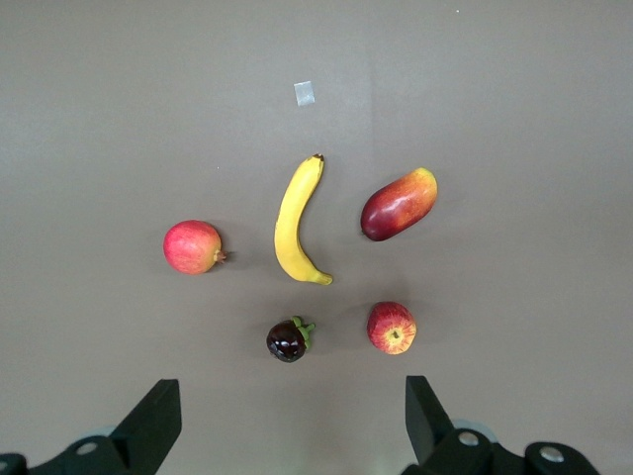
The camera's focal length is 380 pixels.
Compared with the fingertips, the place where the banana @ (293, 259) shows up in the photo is higher.
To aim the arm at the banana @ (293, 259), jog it 28mm to the left and 3mm up.
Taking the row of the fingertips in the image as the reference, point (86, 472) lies below it.
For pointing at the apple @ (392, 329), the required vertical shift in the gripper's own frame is down.
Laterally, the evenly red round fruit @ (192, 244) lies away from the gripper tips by 162mm to the left.
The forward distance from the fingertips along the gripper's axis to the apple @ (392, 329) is 362mm.
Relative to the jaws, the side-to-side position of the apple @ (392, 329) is 110mm to the right.
